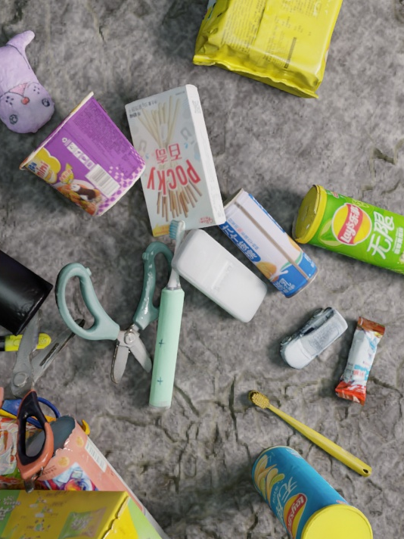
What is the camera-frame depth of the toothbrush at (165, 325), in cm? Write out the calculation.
Edges: (180, 220), (159, 409)
Real span across the view: about 21.8 cm
Span in the image = sqrt((180 - 159)^2 + (409 - 220)^2) = 190 px
Focal length: about 690 px
Depth = focal length * real span / span in the image = 690 * 21.8 / 190 = 79.2 cm
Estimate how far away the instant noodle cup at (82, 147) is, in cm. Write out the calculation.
Edges: (94, 94), (21, 169)
Real span across the view: about 11.4 cm
Span in the image = sqrt((94 - 21)^2 + (169 - 94)^2) = 105 px
Depth = focal length * real span / span in the image = 690 * 11.4 / 105 = 74.9 cm
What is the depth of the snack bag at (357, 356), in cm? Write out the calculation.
Edges: (373, 321), (348, 399)
Real span across the view: about 10.2 cm
Span in the image = sqrt((373 - 348)^2 + (399 - 321)^2) = 82 px
Depth = focal length * real span / span in the image = 690 * 10.2 / 82 = 85.8 cm
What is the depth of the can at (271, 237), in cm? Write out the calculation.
Edges: (227, 202), (305, 286)
Real span across the view: about 13.6 cm
Span in the image = sqrt((305 - 227)^2 + (286 - 202)^2) = 115 px
Depth = focal length * real span / span in the image = 690 * 13.6 / 115 = 81.6 cm
